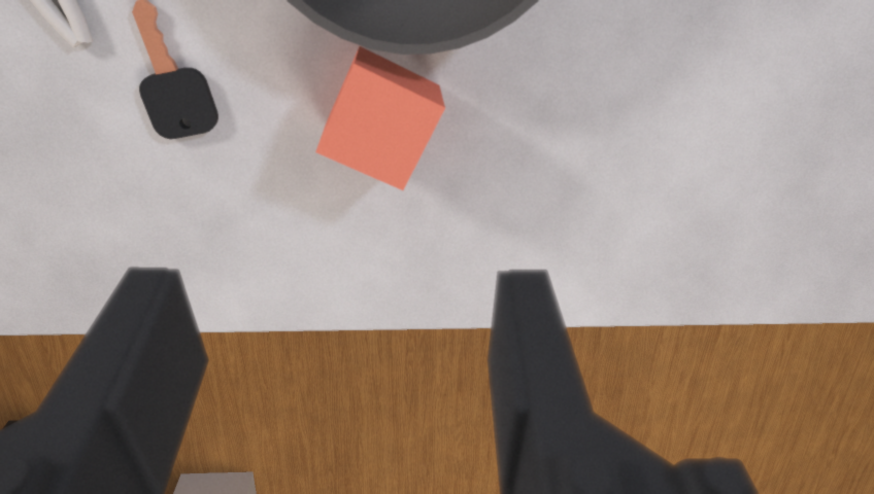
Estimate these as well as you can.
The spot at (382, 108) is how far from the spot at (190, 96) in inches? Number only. 3
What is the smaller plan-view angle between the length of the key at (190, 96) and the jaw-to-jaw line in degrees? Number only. 79
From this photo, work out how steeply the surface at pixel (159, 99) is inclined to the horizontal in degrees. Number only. 0
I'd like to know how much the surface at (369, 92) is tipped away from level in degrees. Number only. 0
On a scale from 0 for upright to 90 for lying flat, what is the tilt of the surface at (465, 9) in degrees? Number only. 37
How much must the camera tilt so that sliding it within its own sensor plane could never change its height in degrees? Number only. 27
